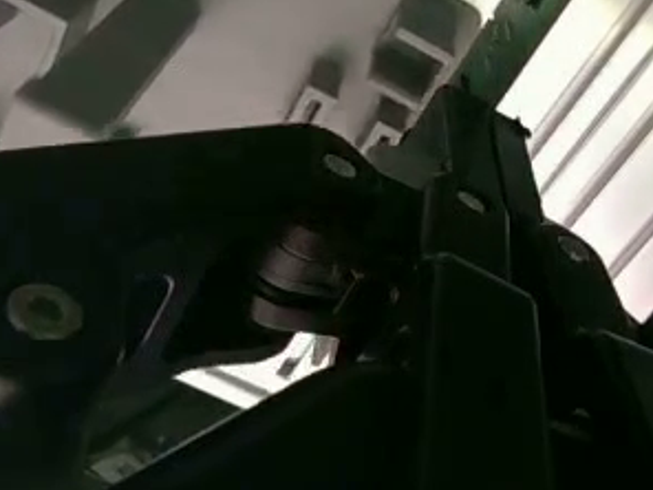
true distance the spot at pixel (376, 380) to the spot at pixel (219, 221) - 2.6 cm
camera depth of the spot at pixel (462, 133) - 14.9 cm
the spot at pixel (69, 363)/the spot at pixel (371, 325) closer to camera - the spot at pixel (69, 363)
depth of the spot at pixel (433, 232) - 11.4 cm
